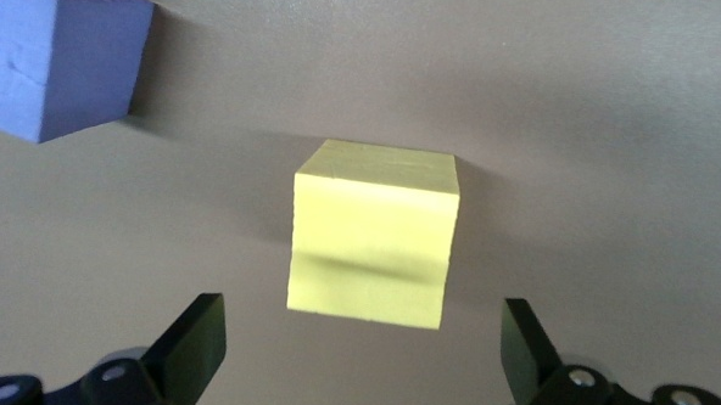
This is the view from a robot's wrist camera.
Prompt: Is this statement true or false: the loose yellow block at [374, 234] is not to the left of the purple block at [66, 52]?
Response: true

Prompt: If the arm must stay on the far side of the loose yellow block at [374, 234] from the purple block at [66, 52], which side of the loose yellow block at [374, 234] should it be on, left or right?
Response: right

